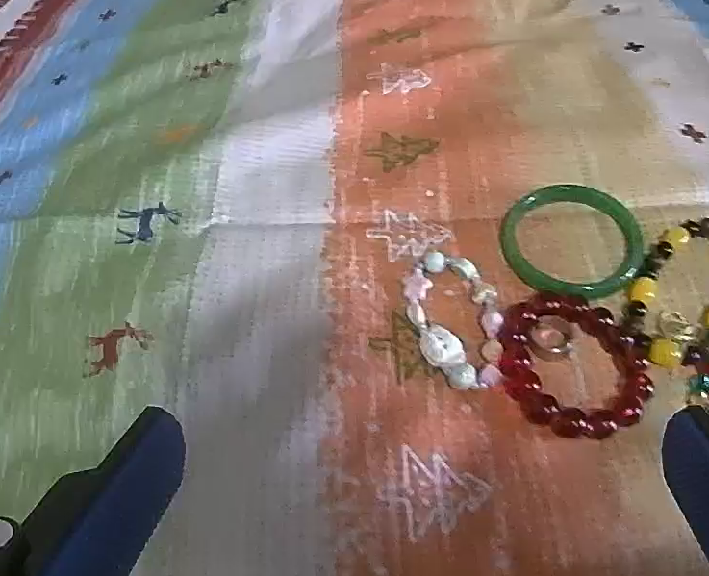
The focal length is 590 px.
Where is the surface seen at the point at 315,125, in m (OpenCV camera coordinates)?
(-0.026, -0.101, 0.358)

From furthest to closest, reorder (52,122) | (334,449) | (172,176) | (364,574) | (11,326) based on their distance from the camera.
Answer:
(52,122) → (172,176) → (11,326) → (334,449) → (364,574)

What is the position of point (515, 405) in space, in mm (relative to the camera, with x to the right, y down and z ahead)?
(66, 50, 237)

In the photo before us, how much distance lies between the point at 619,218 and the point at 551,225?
38mm

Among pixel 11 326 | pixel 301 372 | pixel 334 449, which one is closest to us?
pixel 334 449

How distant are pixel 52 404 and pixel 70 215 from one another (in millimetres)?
124

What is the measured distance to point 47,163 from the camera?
357mm

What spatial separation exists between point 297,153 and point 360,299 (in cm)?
11.5

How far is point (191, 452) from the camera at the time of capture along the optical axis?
0.231 metres

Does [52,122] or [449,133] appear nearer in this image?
[449,133]

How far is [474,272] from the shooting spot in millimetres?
281

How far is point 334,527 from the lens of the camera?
0.207 meters

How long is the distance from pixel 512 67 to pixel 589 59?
0.212ft

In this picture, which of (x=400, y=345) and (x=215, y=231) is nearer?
(x=400, y=345)

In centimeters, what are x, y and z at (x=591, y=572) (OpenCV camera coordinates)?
(8.4, 10.8, 18.9)

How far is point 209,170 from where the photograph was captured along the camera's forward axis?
338 millimetres

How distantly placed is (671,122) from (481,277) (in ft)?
0.623

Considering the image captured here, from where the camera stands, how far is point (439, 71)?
15.36 inches

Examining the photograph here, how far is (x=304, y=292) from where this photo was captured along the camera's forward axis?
279 millimetres

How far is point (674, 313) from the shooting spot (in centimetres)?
25.7

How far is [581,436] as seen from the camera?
0.225 meters

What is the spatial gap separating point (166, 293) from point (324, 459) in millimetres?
118

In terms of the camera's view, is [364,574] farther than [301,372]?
No
